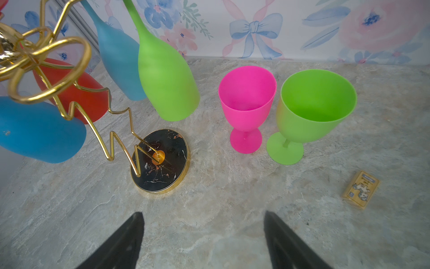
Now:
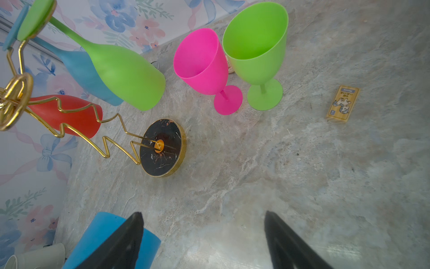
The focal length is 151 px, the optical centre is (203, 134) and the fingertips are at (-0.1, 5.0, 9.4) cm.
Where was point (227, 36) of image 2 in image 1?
[285, 86]
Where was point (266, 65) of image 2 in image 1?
[313, 130]
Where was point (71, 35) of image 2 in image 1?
[133, 15]
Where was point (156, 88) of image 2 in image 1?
[191, 103]
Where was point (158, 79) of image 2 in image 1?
[194, 94]
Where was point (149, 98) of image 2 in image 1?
[180, 111]
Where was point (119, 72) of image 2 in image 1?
[164, 73]
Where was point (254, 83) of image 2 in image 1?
[287, 137]
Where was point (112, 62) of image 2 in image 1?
[162, 61]
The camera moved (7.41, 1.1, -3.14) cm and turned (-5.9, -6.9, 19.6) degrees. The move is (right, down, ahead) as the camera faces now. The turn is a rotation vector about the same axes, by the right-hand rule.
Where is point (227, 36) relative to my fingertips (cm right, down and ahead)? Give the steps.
In image 1: (285, 86)
Lens distortion: small
Corrected for the turn = (285, 86) rotated by (5.9, 6.9, -19.6) degrees = (288, 33)
Shift in x = 288 - 227 = 61 px
Pixels from centre = 288 - 203 = 85 px
Depth = (focal length × move right - pixels from centre × move ahead) / shift = (151 × 7.41 - 85 × (-3.14)) / 61 = (1118.91 - (-266.9)) / 61 = 1385.81 / 61 = 22.7 cm
Right of the camera ≈ 3.6 cm
Down from the camera ≈ -13.8 cm
Offset = (right, down, depth) - fingertips = (3.6, -13.8, 22.7) - (-0.1, 5.0, 9.4) = (3.7, -18.8, 13.3) cm
Between the fingers? no
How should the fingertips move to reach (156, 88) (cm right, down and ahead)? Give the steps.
In image 1: (191, 103)
Lens distortion: small
Corrected for the turn = (191, 103) rotated by (5.9, 6.9, -19.6) degrees = (196, 90)
Shift in x = 196 - 156 = 40 px
Pixels from centre = 196 - 203 = -7 px
Depth = (focal length × move right - pixels from centre × move ahead) / shift = (151 × 7.41 - (-7) × (-3.14)) / 40 = (1118.91 - 21.98) / 40 = 1096.93 / 40 = 27.4 cm
Right of the camera ≈ -8.5 cm
Down from the camera ≈ -7.9 cm
Offset = (right, down, depth) - fingertips = (-8.5, -7.9, 27.4) - (-0.1, 5.0, 9.4) = (-8.4, -12.9, 18.0) cm
Between the fingers? no
